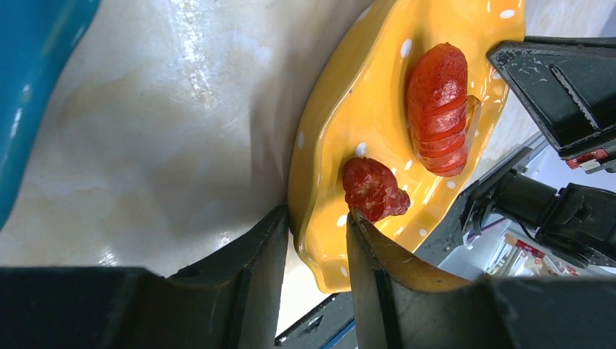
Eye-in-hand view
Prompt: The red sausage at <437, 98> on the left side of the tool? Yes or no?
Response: No

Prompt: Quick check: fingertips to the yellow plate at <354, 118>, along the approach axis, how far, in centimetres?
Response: 3.2 cm

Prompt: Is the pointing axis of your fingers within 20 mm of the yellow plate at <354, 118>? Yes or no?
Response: No

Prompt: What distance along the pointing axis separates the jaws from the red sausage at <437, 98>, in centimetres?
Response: 3.9 cm

